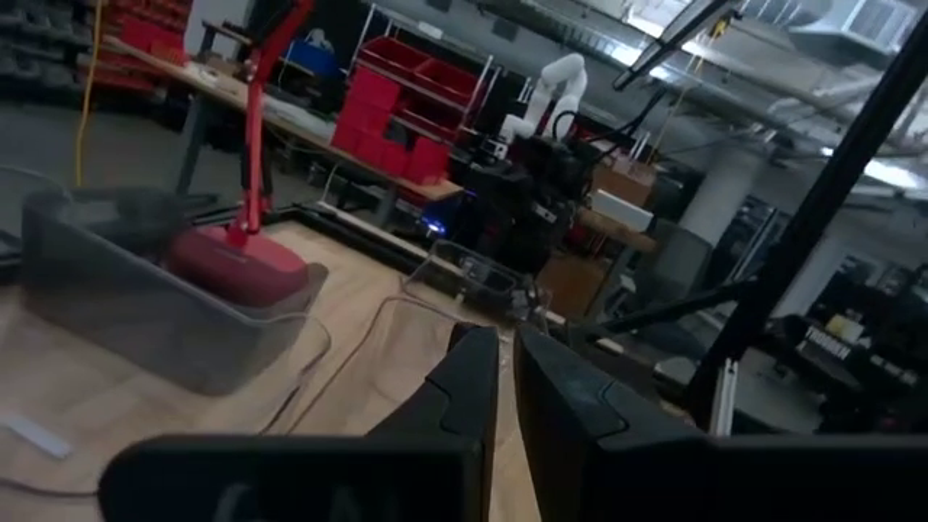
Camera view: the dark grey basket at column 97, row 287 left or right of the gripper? Left, judging by the image.
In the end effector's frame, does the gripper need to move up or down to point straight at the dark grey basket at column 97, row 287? Shift down.
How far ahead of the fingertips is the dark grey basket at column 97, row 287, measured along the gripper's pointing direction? About 20.4 centimetres along the axis.
